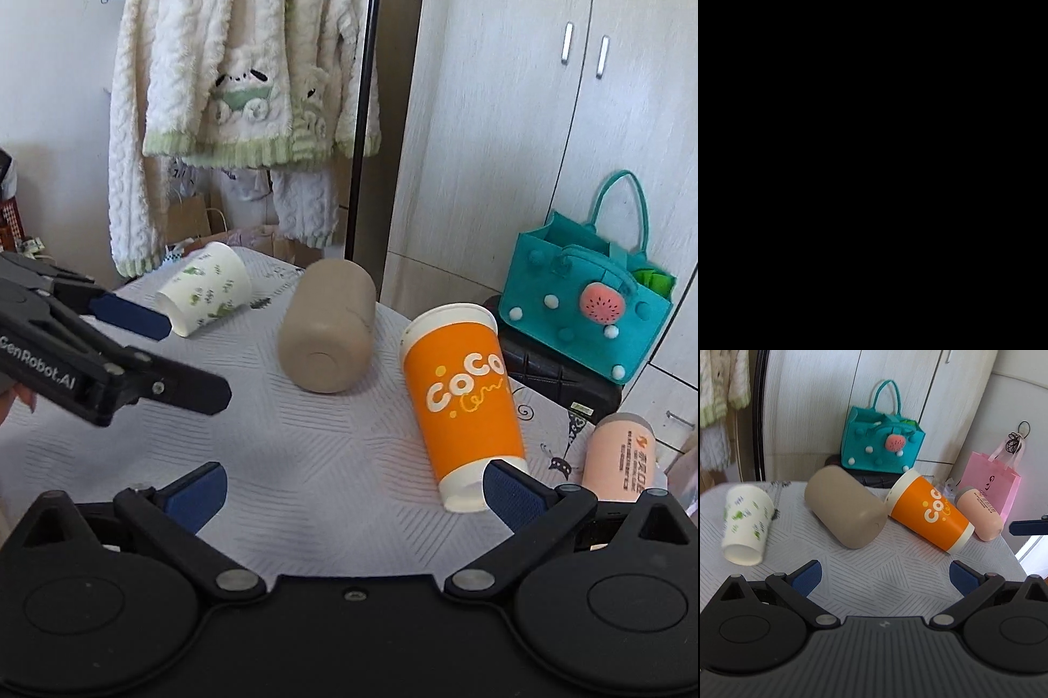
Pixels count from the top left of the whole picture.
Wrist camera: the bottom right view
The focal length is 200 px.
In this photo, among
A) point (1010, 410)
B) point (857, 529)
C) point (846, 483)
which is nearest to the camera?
point (857, 529)

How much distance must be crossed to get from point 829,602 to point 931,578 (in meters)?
0.140

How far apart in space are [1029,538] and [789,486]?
0.891 meters

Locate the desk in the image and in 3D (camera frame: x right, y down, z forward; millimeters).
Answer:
(894, 575), at (27, 67, 255)

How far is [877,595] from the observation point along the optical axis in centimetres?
22.7

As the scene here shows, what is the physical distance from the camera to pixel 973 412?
2.900ft

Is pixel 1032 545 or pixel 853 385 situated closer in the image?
pixel 853 385

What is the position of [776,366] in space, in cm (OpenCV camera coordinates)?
(-37.4, -57.4, 49.7)

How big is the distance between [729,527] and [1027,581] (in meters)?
0.258

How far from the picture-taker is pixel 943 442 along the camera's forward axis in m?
0.985

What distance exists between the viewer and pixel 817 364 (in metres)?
0.548

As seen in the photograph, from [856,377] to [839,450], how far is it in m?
0.340

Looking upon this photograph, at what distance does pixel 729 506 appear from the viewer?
0.633ft

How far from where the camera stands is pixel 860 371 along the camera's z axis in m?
0.617

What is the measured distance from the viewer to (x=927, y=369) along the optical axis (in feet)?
2.172

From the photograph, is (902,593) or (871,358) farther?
(871,358)

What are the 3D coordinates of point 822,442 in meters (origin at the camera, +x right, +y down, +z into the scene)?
(-0.228, -0.352, 0.796)

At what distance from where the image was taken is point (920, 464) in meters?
1.053
